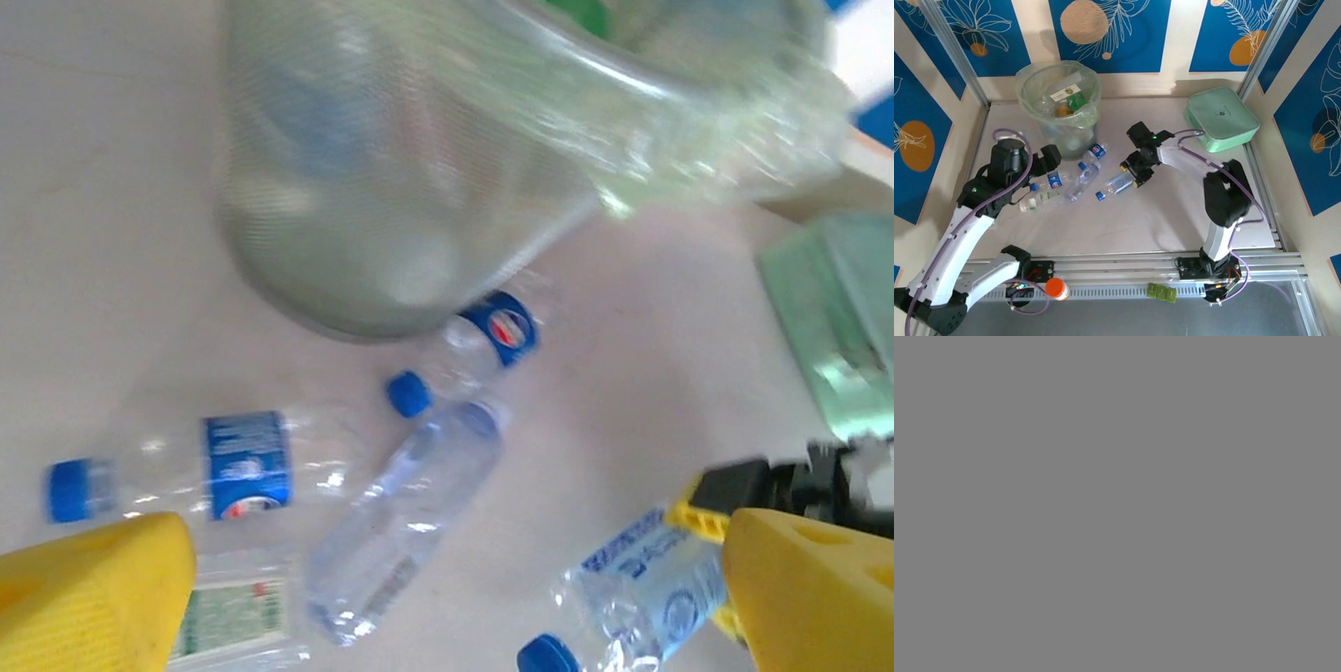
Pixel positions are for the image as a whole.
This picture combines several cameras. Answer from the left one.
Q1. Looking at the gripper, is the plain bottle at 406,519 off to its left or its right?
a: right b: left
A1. b

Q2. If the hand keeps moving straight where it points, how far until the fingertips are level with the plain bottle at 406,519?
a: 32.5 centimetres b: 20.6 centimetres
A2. b

